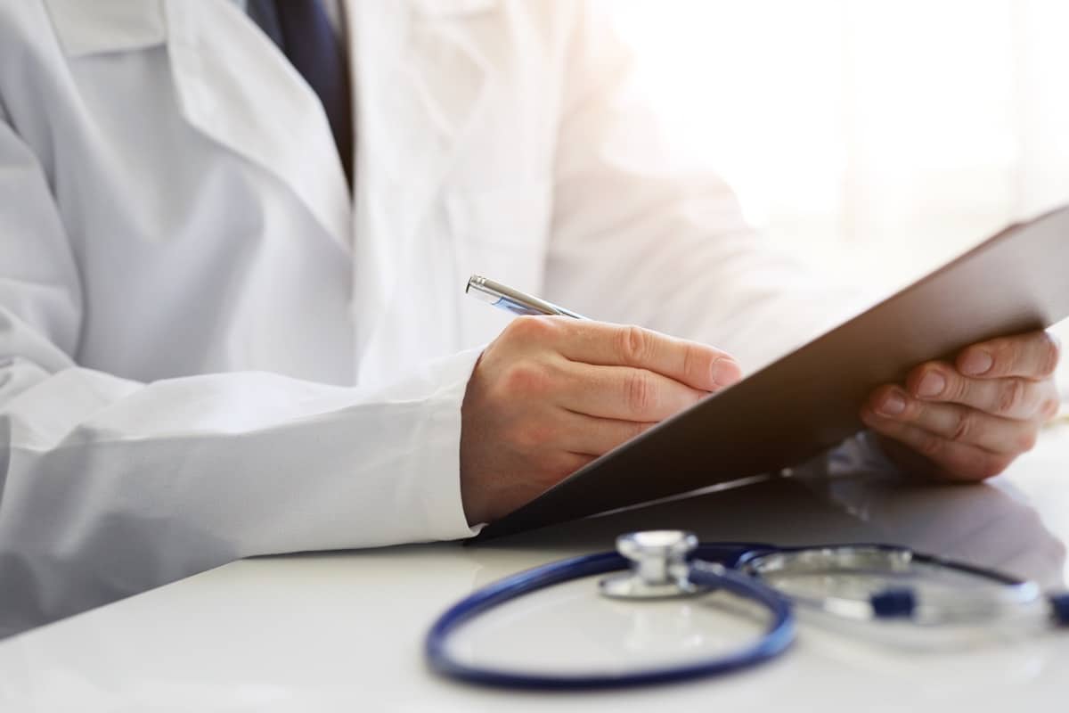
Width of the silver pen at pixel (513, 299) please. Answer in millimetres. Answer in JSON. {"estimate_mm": 12}
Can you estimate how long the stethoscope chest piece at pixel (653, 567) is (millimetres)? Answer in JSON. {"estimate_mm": 42}
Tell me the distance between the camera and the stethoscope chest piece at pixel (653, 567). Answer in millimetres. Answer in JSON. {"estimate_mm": 603}
